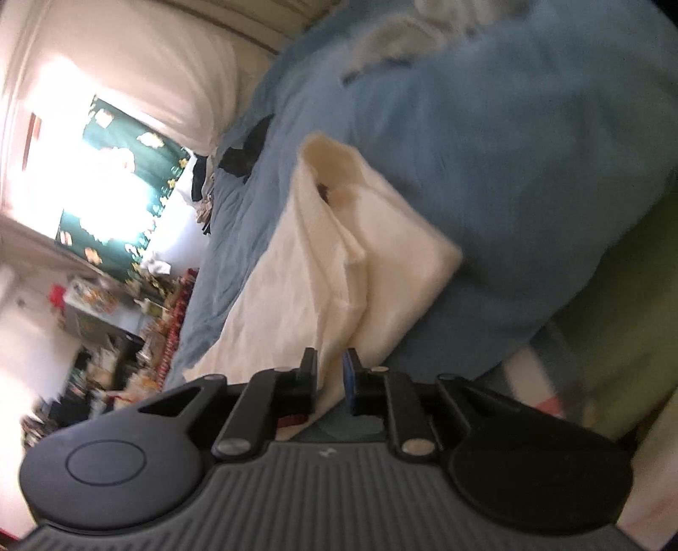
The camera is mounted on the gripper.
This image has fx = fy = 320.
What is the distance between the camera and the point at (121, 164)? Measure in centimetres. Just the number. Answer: 185.1
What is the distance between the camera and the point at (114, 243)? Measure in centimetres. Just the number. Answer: 229.8
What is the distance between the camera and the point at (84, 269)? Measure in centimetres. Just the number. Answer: 240.0
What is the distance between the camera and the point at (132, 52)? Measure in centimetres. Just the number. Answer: 128.8
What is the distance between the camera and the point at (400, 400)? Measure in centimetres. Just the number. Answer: 7.6
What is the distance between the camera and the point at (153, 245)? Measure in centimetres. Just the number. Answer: 240.4
